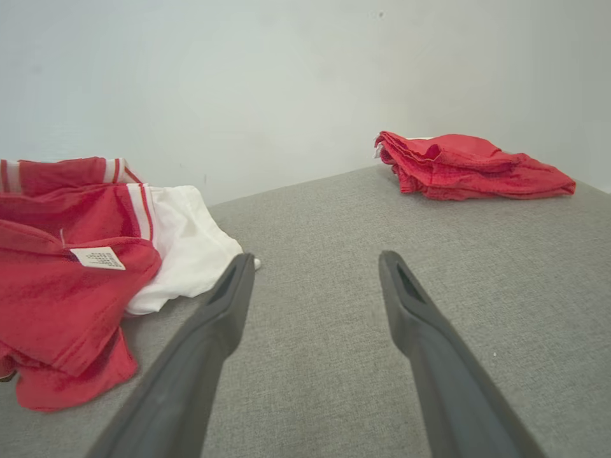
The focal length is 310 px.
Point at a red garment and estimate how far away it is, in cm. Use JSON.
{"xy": [28, 307], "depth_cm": 20.0}
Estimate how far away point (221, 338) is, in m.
0.08
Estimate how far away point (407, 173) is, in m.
0.34
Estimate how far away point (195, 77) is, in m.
0.51
